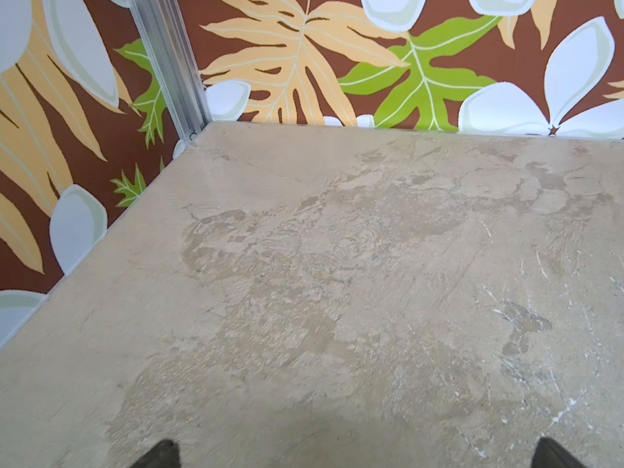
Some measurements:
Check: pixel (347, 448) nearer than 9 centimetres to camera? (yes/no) no
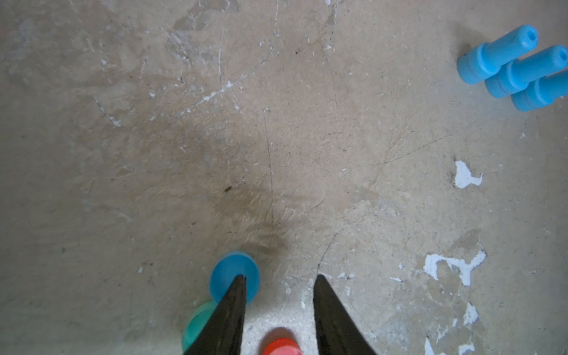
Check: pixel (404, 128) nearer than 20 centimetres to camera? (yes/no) yes
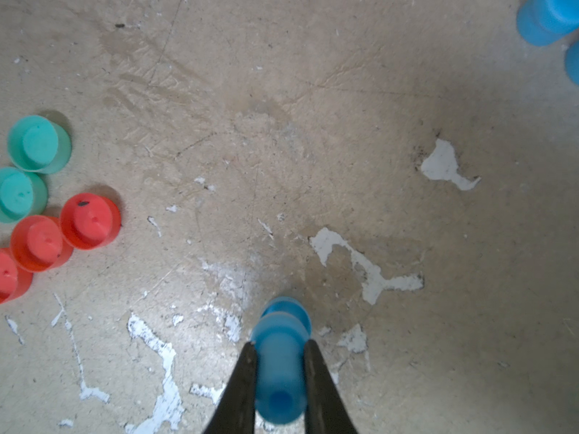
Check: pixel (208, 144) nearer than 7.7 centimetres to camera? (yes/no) no
